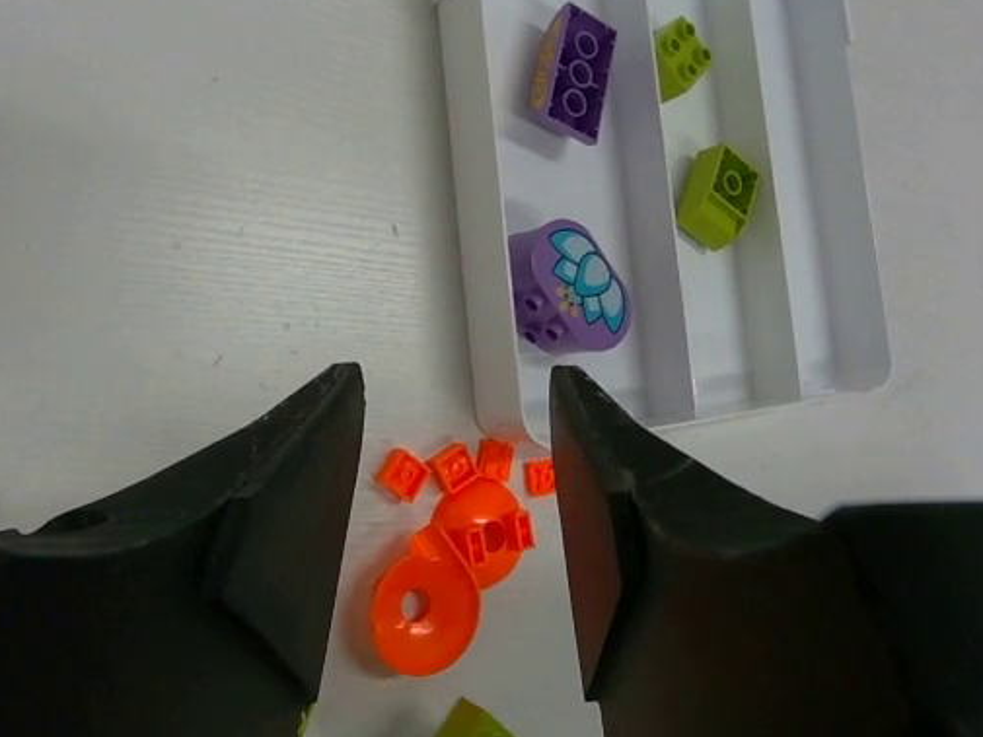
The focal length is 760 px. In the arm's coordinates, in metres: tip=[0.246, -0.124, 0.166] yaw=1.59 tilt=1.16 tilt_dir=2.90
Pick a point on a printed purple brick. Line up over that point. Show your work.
Printed purple brick: at (577, 47)
Going straight down, the gripper lands at: (260, 415)
Offset right in the picture: about 0.131 m
Offset up in the picture: about 0.174 m
Picture right, in the arm's axes = (cos(yaw), sin(yaw)) = (cos(1.59), sin(1.59)) = (-0.019, 1.000)
Picture up, in the arm's axes = (-sin(yaw), cos(yaw)) = (-1.000, -0.019)
Move = offset right * picture right + offset up * picture up = 0.131 * (-0.019, 1.000) + 0.174 * (-1.000, -0.019) = (-0.176, 0.128) m
New position = tip + move = (0.246, -0.124) + (-0.176, 0.128) = (0.070, 0.004) m
Distance to move = sqrt((-0.176)^2 + 0.128^2) = 0.218 m
Lined up before moving (within 0.02 m)? 0.218 >= 0.02, so no
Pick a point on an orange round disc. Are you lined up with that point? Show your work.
Orange round disc: at (485, 500)
Going straight down, the gripper lands at: (260, 415)
Offset right in the picture: about 0.095 m
Offset up in the picture: about -0.035 m
Picture right, in the arm's axes = (cos(yaw), sin(yaw)) = (cos(1.59), sin(1.59)) = (-0.019, 1.000)
Picture up, in the arm's axes = (-sin(yaw), cos(yaw)) = (-1.000, -0.019)
Move = offset right * picture right + offset up * picture up = 0.095 * (-0.019, 1.000) + (-0.035) * (-1.000, -0.019) = (0.033, 0.096) m
New position = tip + move = (0.246, -0.124) + (0.033, 0.096) = (0.279, -0.028) m
Distance to move = sqrt(0.033^2 + 0.096^2) = 0.102 m
Lined up (within 0.02 m)? 0.102 >= 0.02, so no
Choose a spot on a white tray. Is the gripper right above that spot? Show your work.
White tray: at (771, 319)
Going straight down, the gripper lands at: (260, 415)
Offset right in the picture: about 0.268 m
Offset up in the picture: about 0.055 m
Picture right, in the arm's axes = (cos(yaw), sin(yaw)) = (cos(1.59), sin(1.59)) = (-0.019, 1.000)
Picture up, in the arm's axes = (-sin(yaw), cos(yaw)) = (-1.000, -0.019)
Move = offset right * picture right + offset up * picture up = 0.268 * (-0.019, 1.000) + 0.055 * (-1.000, -0.019) = (-0.060, 0.267) m
New position = tip + move = (0.246, -0.124) + (-0.060, 0.267) = (0.186, 0.143) m
Distance to move = sqrt((-0.060)^2 + 0.267^2) = 0.274 m
Lined up (within 0.02 m)? 0.274 >= 0.02, so no
